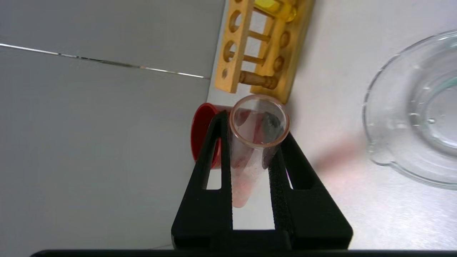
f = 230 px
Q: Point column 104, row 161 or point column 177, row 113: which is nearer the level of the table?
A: point column 177, row 113
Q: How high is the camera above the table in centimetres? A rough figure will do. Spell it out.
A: twenty-two centimetres
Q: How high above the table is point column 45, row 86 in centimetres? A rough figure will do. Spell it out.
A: twenty-seven centimetres
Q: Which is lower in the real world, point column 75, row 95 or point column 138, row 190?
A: point column 138, row 190
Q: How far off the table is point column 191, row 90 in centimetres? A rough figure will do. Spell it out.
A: three centimetres
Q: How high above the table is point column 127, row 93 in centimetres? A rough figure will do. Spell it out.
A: fifteen centimetres
